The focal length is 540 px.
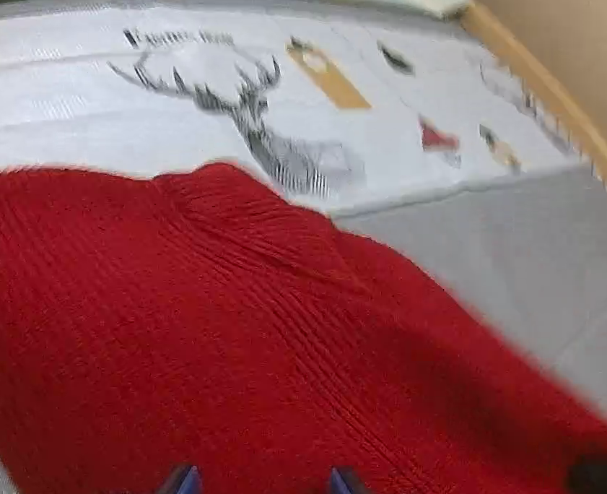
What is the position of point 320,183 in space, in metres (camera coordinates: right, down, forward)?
(0.015, -0.054, 0.455)

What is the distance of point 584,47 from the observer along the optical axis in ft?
3.762

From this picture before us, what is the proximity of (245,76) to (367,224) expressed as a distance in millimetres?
196

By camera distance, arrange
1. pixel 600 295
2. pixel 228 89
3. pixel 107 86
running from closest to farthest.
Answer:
pixel 107 86 → pixel 228 89 → pixel 600 295

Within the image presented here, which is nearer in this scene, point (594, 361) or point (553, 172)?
point (594, 361)

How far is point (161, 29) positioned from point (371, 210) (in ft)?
0.927

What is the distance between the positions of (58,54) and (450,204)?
15.65 inches

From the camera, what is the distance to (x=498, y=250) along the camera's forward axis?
52.2 cm

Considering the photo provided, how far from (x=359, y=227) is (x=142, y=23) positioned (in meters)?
0.305

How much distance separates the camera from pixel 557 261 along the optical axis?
578mm

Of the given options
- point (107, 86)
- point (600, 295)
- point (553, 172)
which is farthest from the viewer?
point (553, 172)

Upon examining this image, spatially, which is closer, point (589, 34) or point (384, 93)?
point (384, 93)

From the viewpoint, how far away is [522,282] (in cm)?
51.2

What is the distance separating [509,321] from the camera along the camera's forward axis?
460 millimetres

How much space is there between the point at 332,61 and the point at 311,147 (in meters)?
0.189

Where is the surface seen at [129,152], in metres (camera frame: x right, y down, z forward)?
(-0.127, -0.074, 0.381)

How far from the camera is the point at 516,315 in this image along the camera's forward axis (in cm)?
47.2

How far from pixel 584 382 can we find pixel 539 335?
0.233 feet

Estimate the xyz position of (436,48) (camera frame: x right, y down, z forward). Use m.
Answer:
(0.216, -0.329, 0.822)

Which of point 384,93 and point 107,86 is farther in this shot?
point 384,93

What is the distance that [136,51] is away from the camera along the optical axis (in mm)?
467

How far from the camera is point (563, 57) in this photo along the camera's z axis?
47.18 inches

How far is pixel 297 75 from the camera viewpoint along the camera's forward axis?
557 millimetres
